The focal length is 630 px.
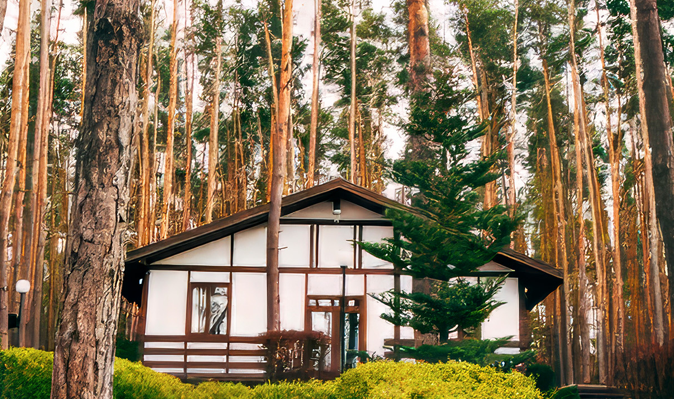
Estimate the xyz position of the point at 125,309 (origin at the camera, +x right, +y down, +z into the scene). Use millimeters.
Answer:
(-9404, 4973, 28348)

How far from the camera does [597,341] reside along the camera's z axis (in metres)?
25.6

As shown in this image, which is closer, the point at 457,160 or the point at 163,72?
the point at 457,160

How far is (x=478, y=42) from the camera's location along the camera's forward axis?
25093 millimetres

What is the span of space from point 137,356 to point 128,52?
12.4 metres

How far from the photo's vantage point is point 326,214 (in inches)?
653

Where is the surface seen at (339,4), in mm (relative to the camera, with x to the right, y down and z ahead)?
(149, -7721, 25526)

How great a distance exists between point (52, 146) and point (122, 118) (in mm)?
24980

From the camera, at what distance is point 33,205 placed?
60.2ft

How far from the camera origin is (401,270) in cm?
1281

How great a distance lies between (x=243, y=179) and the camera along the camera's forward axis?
2801 cm

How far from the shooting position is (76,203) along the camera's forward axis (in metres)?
4.61

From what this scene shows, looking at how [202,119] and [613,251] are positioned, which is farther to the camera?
[202,119]

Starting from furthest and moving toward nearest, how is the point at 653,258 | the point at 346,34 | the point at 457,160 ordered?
the point at 346,34
the point at 653,258
the point at 457,160

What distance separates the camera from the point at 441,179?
33.0 feet

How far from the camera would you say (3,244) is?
13.5 m

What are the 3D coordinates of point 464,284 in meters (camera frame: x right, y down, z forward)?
(2.07, 1.38, 9.96)

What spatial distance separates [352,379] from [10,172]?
12392 millimetres

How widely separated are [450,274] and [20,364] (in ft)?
20.4

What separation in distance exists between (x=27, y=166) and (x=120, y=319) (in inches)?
311

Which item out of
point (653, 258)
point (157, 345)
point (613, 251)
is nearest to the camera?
point (157, 345)

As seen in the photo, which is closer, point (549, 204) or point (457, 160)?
point (457, 160)

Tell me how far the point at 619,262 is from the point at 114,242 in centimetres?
2100
